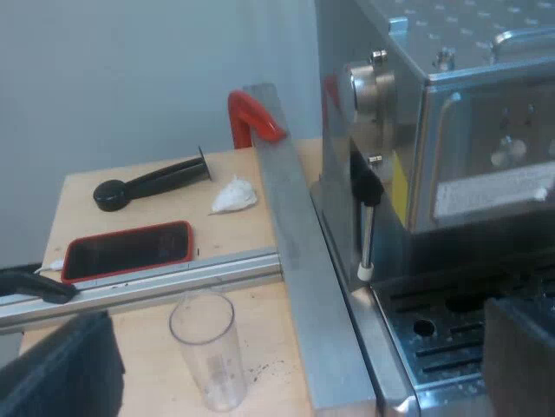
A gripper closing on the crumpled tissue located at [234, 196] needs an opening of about 5 cm.
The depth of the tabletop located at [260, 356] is 52 cm.
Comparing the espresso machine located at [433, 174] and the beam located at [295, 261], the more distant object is the beam.
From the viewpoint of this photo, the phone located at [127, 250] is 63 cm away.
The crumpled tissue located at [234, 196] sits 68 cm from the camera.
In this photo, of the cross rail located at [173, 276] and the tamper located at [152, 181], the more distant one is the tamper.
